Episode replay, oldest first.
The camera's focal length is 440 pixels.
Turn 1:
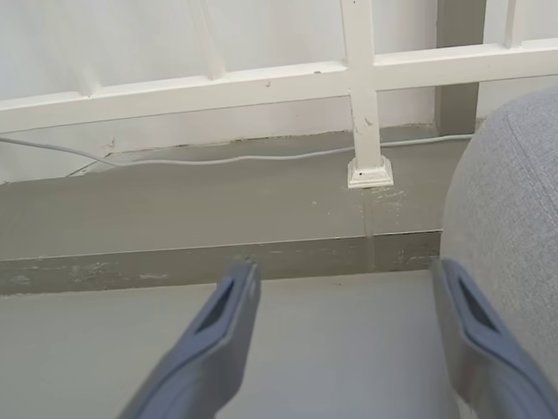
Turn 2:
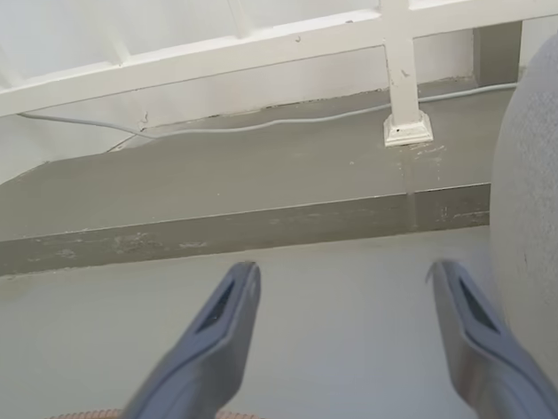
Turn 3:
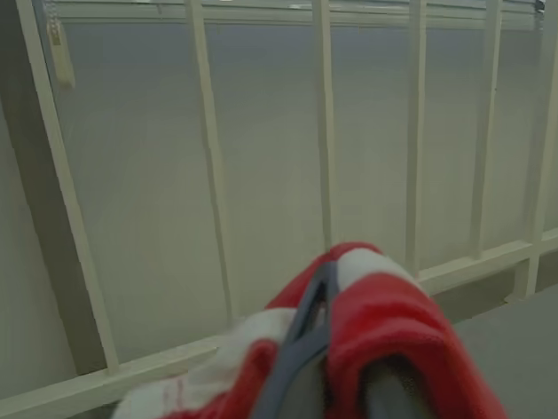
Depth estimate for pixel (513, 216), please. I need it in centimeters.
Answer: 111.2cm
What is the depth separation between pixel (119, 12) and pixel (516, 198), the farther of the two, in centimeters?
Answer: 44.9cm
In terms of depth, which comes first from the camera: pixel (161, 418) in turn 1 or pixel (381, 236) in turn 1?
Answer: pixel (161, 418) in turn 1
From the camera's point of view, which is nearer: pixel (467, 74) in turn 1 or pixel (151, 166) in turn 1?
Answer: pixel (467, 74) in turn 1
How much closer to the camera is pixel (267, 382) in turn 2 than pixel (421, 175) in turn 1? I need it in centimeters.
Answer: 18.6cm
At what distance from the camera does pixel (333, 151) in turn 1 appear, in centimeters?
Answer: 77.5cm
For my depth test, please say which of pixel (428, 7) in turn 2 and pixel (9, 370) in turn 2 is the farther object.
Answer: pixel (9, 370) in turn 2
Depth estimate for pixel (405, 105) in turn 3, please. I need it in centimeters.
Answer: 84.8cm
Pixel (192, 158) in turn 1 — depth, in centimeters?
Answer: 86.8cm
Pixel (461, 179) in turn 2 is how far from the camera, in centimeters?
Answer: 53.9cm
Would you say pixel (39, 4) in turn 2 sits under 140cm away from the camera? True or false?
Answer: true
